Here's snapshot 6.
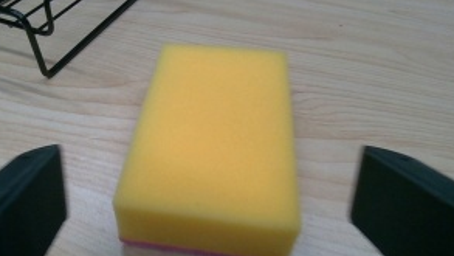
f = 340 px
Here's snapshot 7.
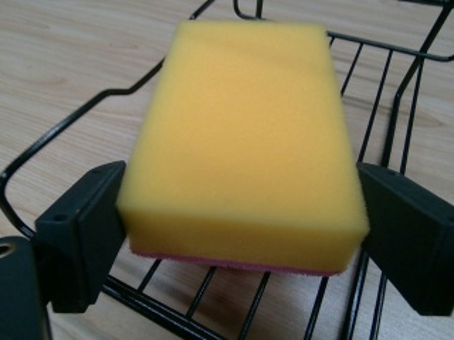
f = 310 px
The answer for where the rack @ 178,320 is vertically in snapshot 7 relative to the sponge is down.
